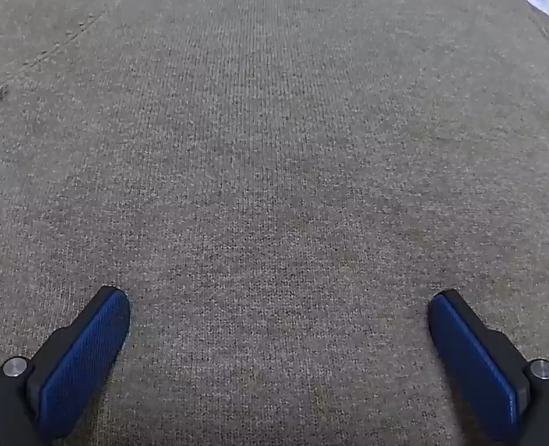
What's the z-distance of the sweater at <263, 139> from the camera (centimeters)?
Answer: 12.7 centimeters
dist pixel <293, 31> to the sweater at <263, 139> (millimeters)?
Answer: 79 millimeters
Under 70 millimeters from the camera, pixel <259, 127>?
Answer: No
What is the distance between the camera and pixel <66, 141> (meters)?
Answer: 0.121 meters
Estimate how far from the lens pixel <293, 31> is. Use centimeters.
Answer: 16.6 centimeters
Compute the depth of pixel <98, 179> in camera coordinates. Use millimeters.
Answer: 114 millimeters
